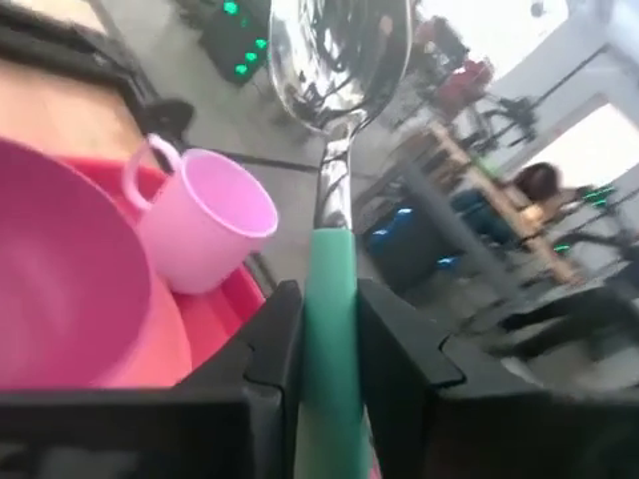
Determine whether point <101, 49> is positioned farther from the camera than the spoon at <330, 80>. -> Yes.
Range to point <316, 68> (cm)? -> About 13.8cm.
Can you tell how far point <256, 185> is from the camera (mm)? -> Point <256, 185> sits about 362mm away.
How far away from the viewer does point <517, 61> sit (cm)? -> About 379.4cm.
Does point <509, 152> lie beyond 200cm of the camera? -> Yes.
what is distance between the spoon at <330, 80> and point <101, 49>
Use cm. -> Around 43.1cm, point to point.
